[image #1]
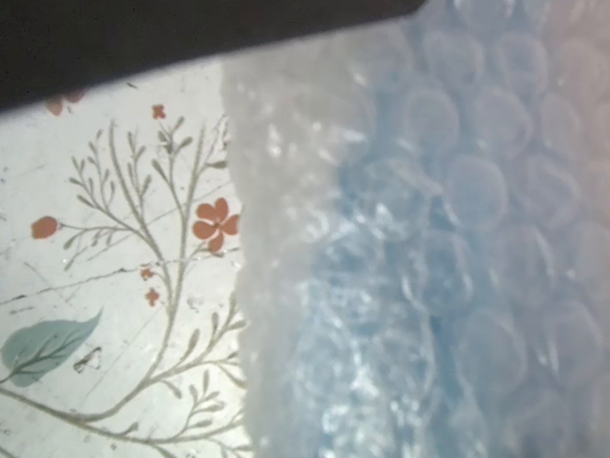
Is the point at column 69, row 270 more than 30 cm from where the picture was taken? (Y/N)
N
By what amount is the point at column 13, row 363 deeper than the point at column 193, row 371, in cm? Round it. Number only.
2
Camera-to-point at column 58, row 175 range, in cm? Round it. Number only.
15
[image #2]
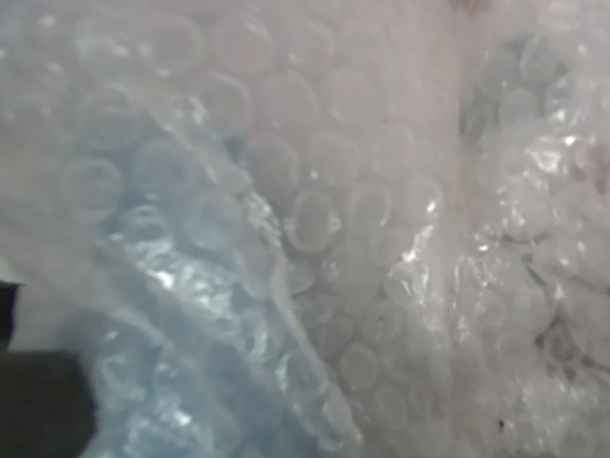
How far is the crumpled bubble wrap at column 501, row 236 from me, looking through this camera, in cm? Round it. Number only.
10
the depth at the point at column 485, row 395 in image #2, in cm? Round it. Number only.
10
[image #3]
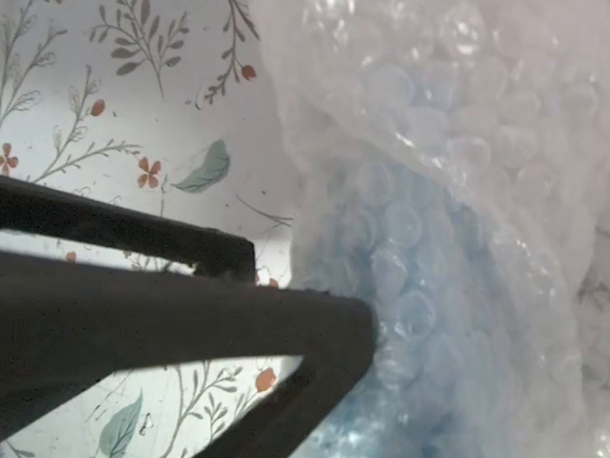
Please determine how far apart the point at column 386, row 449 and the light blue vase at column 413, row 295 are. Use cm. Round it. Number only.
3
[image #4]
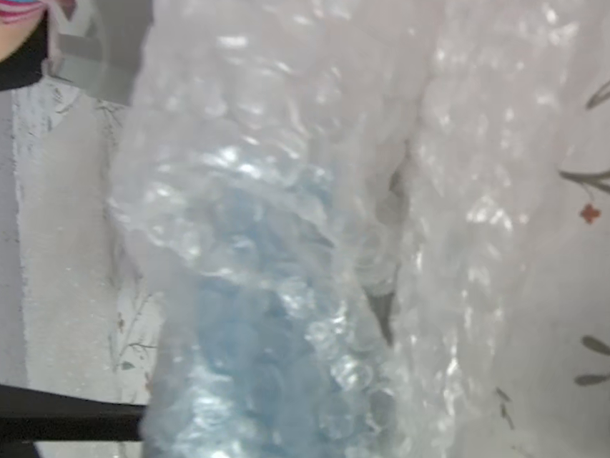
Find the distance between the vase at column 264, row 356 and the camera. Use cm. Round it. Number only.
11
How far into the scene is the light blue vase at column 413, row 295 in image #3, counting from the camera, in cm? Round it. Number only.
10
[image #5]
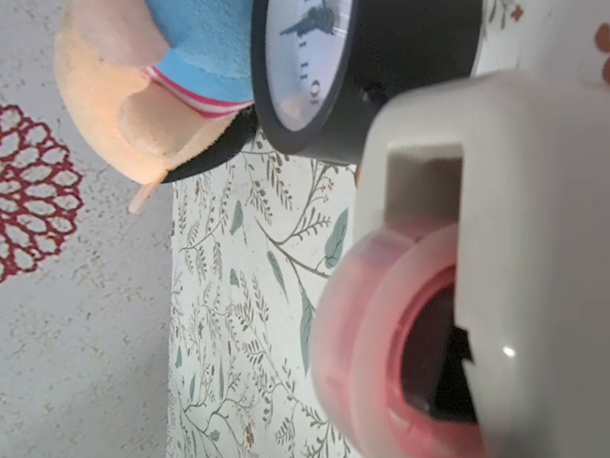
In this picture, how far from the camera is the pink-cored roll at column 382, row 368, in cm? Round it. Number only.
7
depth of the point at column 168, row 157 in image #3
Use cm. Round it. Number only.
21
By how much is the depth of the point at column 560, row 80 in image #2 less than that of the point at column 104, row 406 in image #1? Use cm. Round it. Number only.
5
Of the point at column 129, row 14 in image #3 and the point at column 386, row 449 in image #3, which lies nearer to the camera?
point at column 386, row 449 in image #3
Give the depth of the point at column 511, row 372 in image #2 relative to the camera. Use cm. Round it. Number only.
10
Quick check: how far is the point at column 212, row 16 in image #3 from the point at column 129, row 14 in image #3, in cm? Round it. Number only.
4
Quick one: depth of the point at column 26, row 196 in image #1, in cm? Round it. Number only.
16
